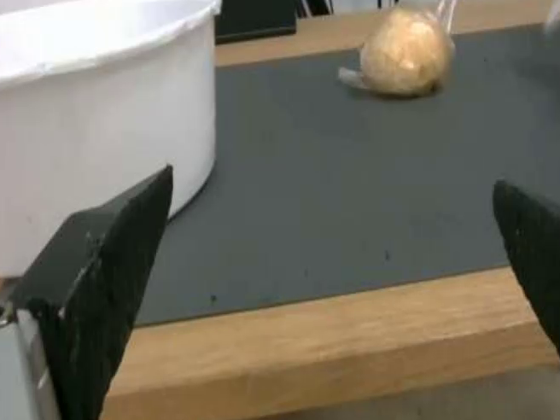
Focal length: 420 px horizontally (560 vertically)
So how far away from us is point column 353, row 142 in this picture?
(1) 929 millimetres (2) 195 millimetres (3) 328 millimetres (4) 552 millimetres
3
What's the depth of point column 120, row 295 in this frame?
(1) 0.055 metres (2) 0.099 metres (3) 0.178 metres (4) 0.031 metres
2
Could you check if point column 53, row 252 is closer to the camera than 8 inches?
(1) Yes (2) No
1
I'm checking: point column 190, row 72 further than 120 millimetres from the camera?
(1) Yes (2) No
1
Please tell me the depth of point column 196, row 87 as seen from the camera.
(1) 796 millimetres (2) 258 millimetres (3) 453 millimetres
2
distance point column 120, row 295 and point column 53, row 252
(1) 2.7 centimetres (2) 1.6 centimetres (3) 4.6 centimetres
2
